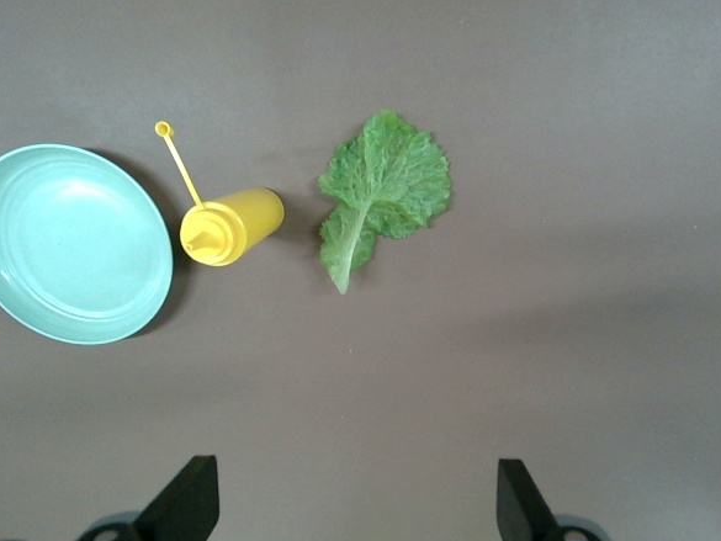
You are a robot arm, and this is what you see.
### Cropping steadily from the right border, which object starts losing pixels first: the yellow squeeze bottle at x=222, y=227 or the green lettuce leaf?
the green lettuce leaf

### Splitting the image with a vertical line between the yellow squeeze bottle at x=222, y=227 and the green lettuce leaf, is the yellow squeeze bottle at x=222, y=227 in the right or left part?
left

